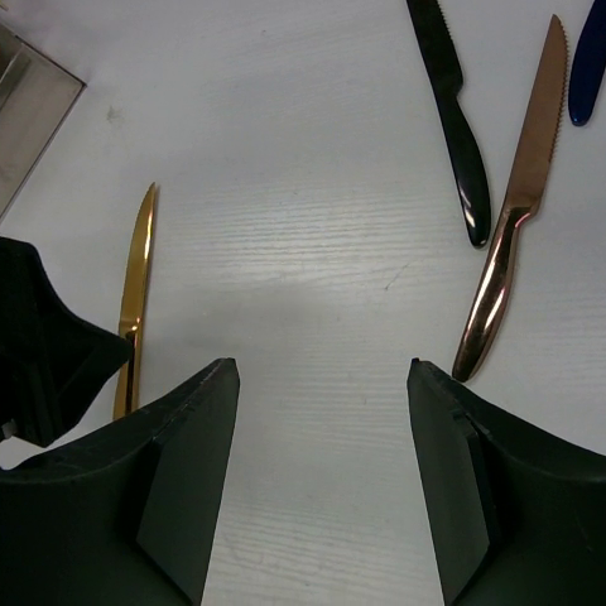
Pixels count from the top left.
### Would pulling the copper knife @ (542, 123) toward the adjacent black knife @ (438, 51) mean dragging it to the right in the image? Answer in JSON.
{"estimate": "no"}

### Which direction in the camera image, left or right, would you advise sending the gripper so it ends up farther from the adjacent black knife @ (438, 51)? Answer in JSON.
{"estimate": "left"}

